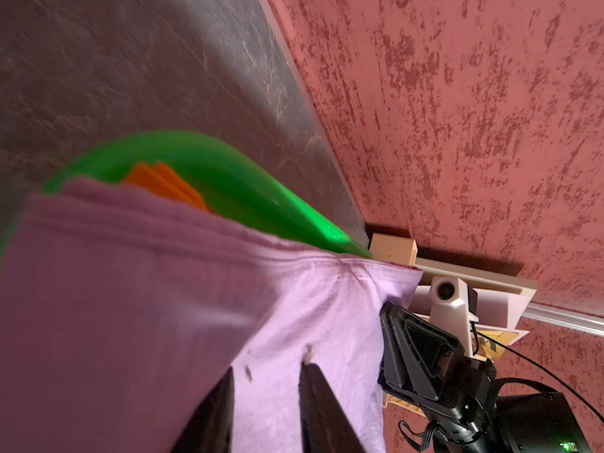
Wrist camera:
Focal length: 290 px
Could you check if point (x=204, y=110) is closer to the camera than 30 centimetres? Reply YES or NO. YES
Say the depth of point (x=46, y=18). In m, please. roughly 0.124 metres
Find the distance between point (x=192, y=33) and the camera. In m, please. roughly 0.198 metres
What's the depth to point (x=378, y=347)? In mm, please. roughly 319 millimetres
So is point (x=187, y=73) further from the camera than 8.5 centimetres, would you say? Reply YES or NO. YES
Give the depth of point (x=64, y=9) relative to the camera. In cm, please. roughly 12.9 centimetres
